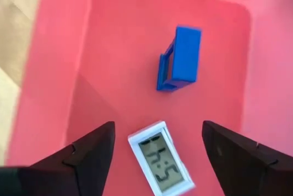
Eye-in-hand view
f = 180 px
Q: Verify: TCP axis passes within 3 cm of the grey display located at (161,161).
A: No
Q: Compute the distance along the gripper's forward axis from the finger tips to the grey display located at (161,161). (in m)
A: 0.028 m
